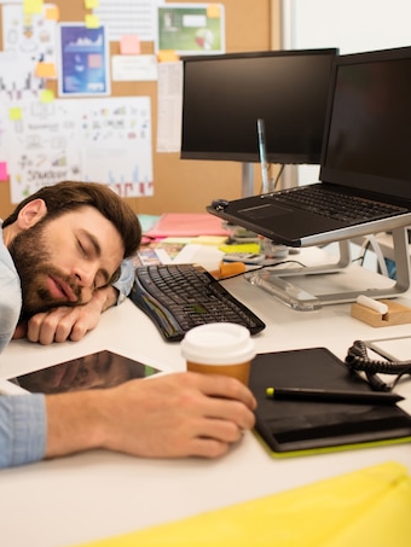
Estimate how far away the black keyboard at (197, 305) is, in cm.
131.8
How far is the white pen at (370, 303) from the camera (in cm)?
122.3
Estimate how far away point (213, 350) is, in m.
0.804
